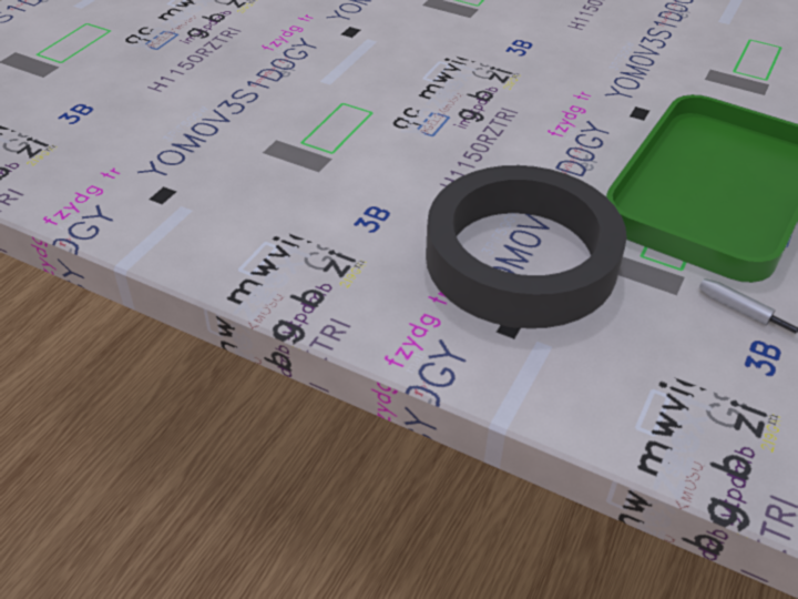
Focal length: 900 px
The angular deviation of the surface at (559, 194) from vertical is 1°.
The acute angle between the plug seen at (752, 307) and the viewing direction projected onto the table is 51°.
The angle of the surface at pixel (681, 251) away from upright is 0°.
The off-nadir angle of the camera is 45°.
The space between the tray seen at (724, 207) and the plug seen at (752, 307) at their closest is 1.3 cm.
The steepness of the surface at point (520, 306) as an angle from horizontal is 90°.
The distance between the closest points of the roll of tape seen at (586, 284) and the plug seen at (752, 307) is 4.1 cm.
